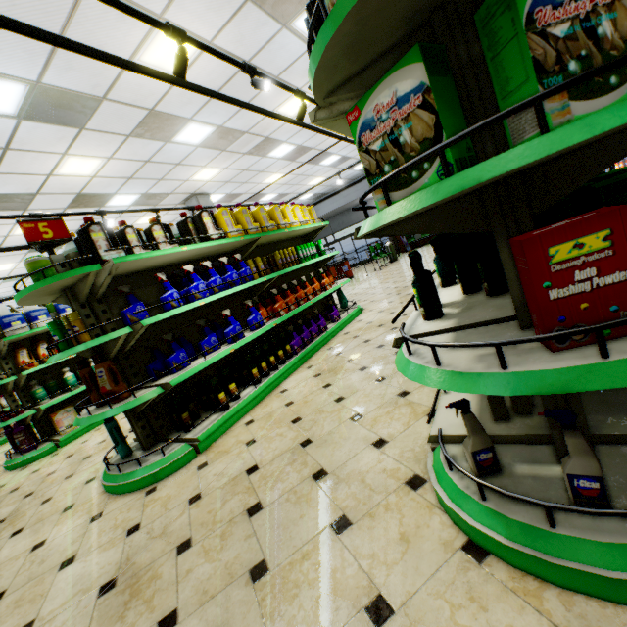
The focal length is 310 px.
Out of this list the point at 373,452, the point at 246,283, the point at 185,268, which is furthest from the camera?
the point at 246,283

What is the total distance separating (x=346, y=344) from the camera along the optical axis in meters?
4.62

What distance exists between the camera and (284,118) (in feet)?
11.7

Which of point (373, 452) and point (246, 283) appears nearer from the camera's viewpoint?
point (373, 452)

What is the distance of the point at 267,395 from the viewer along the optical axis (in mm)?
3791

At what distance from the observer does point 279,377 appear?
4.03m

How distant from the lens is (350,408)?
271 cm

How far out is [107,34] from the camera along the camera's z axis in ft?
13.5

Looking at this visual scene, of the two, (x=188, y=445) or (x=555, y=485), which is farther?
(x=188, y=445)

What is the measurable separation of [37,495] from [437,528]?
432 centimetres

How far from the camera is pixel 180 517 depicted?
2.12 m

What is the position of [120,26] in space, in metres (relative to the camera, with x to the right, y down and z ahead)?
(-2.51, -3.72, 4.07)

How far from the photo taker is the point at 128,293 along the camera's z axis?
3098 millimetres

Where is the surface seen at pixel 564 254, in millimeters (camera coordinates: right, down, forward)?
(712, -168, 888)

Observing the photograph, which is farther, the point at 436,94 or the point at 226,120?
the point at 226,120

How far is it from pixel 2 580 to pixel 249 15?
686cm

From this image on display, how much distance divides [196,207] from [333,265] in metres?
9.92

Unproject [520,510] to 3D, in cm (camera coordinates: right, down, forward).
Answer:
(76, 72, 115)

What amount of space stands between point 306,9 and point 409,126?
0.88m

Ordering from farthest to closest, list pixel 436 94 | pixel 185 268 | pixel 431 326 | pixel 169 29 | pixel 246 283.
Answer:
pixel 246 283 > pixel 185 268 > pixel 169 29 > pixel 431 326 > pixel 436 94

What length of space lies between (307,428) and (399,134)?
227 centimetres

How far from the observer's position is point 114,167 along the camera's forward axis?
286 inches

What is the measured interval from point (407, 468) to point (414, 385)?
986 mm
